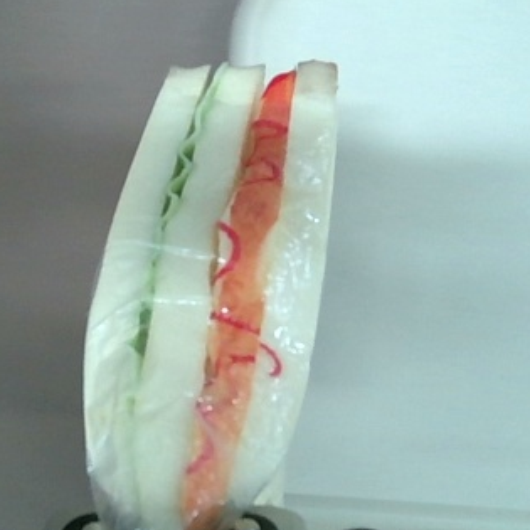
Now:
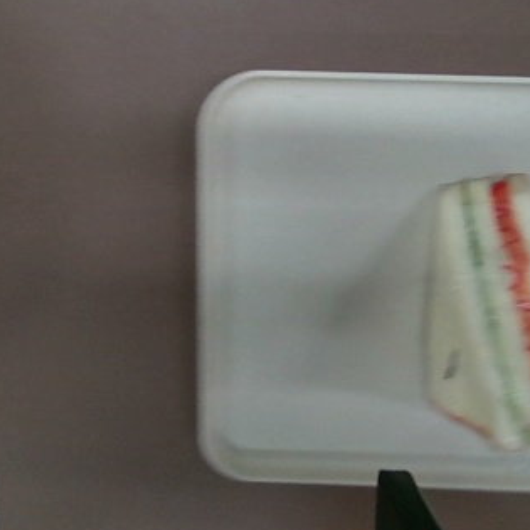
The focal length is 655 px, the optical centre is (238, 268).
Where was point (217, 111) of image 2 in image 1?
[272, 11]
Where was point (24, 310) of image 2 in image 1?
out of view
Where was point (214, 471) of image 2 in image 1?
hidden
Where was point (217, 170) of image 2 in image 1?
hidden
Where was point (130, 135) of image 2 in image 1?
[142, 40]
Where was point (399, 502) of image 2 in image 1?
on the gripper
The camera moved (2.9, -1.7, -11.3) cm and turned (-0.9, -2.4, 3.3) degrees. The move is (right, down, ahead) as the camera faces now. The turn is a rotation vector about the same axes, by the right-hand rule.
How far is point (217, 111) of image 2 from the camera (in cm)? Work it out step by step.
Same point in image 1: (272, 11)
Lens distortion: small
Without the rotation = (272, 11) rotated by (0.9, 2.4, -3.3) degrees = (285, -4)
Parallax in y = -4 - 111 = -115 px
Pixels from centre = -4 - 268 = -272 px
Depth = (focal length * move down - pixels from centre * move ahead) / parallax = (655 * (-1.7) - (-272) * (-11.3)) / (-115) = (-1113.5 - 3073.6) / (-115) = -4187.1 / (-115) = 36.4 cm
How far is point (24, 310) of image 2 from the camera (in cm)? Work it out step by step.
Same point in image 1: out of view, so can't triangulate
Depth ~ 41.1 cm
